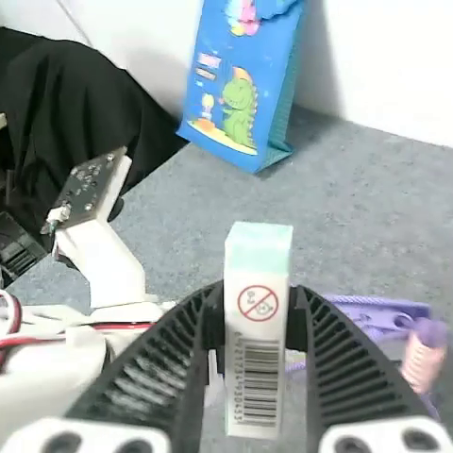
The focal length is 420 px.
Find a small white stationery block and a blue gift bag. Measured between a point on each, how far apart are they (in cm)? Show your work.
Small white stationery block: pixel (256, 330), depth ≈ 12.2 cm
Blue gift bag: pixel (244, 86), depth ≈ 61.9 cm
Difference in the image plane ≈ 24.0 cm
Depth difference = 61.9 - 12.2 = 49.7 cm
Distance = √(difference in the image plane² + depth difference²) = √(24.0² + 49.7²) = 55.2 cm
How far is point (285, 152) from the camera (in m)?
0.645
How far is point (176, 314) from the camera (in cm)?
11.1
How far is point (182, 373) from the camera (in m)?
0.093
